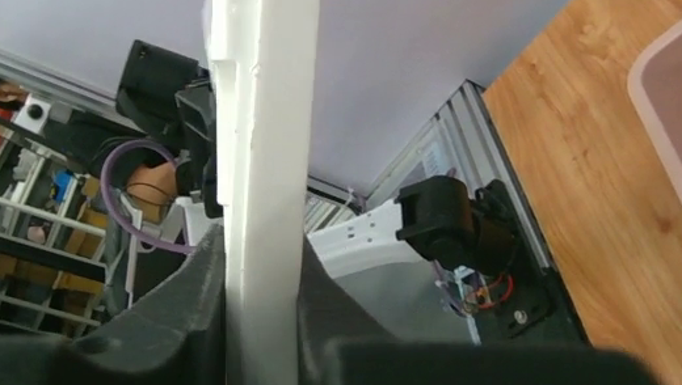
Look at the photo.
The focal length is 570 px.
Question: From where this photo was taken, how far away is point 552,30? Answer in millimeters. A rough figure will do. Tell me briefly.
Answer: I'd say 759 millimetres.

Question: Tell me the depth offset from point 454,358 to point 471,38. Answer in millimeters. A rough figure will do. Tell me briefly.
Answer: That's about 805 millimetres.

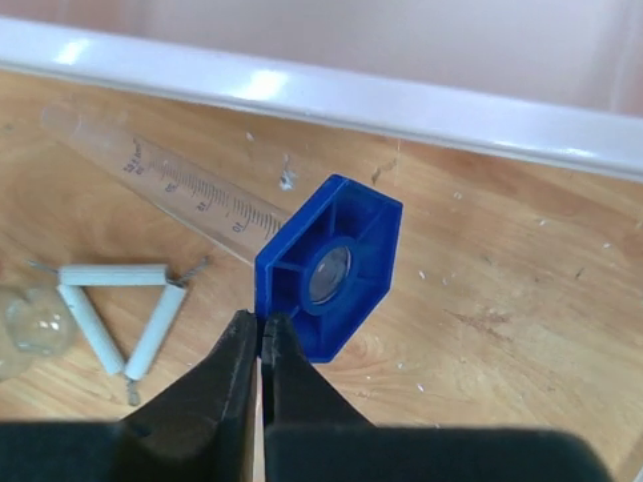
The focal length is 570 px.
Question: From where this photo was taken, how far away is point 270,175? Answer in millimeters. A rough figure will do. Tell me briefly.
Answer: I'd say 282 millimetres.

